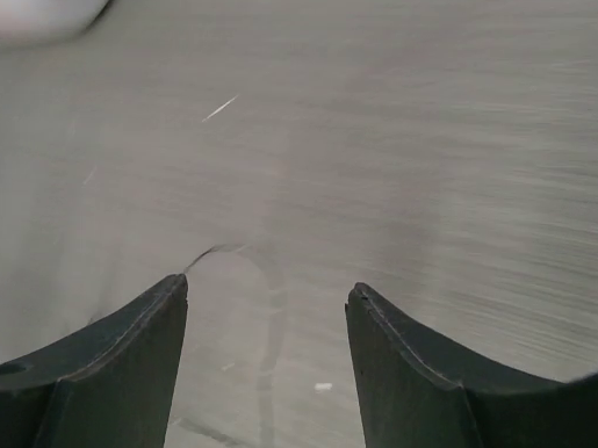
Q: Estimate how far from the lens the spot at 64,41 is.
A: That's 19.2 inches.
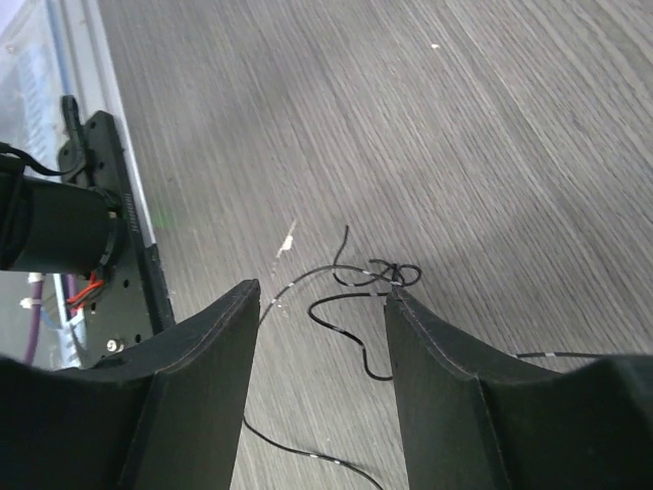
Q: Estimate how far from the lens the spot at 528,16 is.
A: That's 6.9 inches.
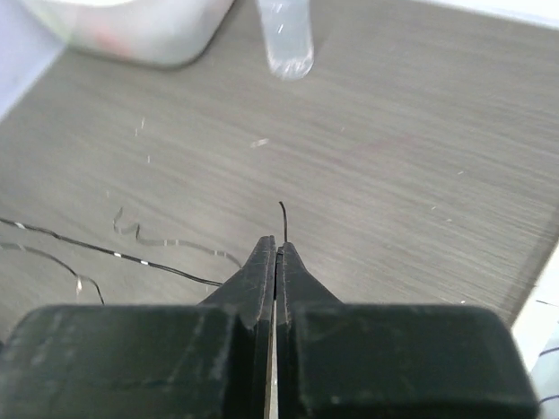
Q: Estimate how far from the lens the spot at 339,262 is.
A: That's 15.6 inches.
